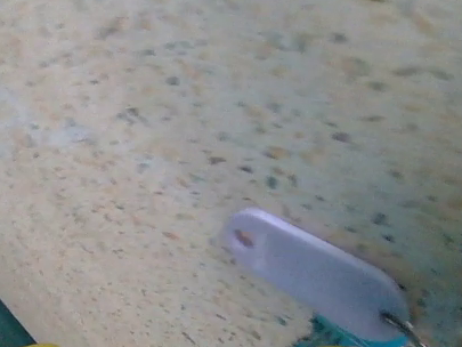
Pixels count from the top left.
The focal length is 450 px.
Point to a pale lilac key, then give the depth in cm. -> <314, 275>, 11 centimetres
